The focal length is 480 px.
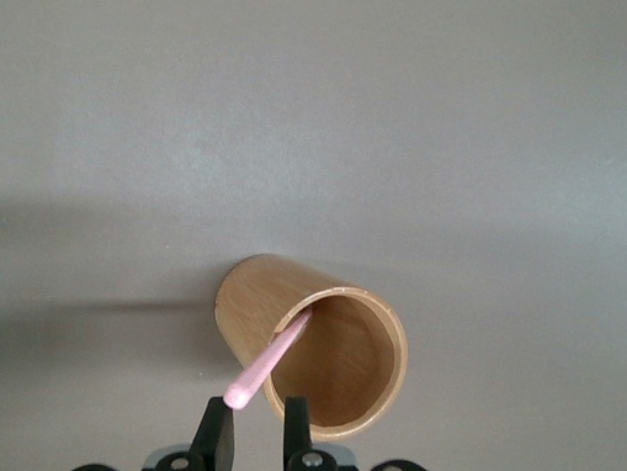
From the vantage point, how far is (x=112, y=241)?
311 millimetres

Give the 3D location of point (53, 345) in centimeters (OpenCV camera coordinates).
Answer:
(-17.2, 7.3, 30.4)

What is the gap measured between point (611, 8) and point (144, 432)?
0.527 m

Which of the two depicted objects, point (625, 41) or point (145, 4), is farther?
point (625, 41)

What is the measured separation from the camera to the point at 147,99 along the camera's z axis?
1.020ft

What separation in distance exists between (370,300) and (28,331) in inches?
8.76

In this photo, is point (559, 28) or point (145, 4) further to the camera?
point (559, 28)

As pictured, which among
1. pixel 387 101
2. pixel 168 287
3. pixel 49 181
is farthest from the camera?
pixel 387 101

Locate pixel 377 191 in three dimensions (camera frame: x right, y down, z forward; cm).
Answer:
(5.0, -3.4, 37.7)

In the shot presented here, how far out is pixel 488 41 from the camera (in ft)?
1.309

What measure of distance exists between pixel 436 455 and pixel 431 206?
0.222 m

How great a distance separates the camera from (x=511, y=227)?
1.400ft

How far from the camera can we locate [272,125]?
13.48 inches

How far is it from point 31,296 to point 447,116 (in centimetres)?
33.4

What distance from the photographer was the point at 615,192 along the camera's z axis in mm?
466

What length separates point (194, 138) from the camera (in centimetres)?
32.4

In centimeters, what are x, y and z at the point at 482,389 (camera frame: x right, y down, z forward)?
(15.2, 13.9, 43.4)

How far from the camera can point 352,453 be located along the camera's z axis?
0.393 metres

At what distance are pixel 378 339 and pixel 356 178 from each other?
0.470 feet

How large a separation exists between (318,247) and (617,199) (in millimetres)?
308

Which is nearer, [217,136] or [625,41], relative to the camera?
[217,136]

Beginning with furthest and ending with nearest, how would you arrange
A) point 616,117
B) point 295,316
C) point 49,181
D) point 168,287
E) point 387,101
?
point 616,117 → point 387,101 → point 168,287 → point 49,181 → point 295,316

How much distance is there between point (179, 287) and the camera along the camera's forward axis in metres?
0.330
